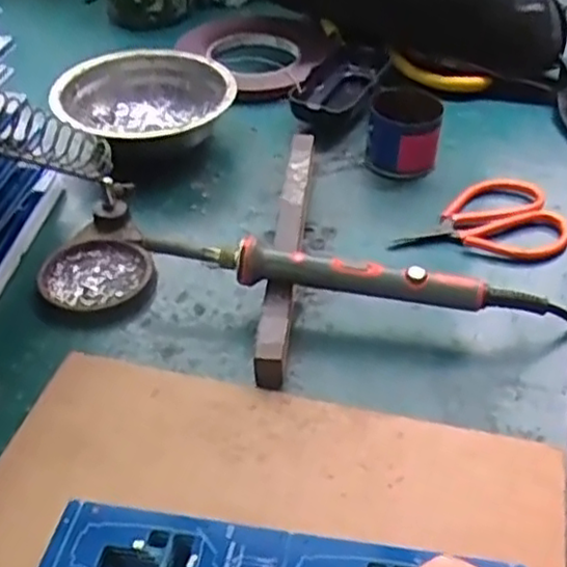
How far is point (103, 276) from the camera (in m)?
0.43
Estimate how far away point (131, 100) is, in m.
0.51
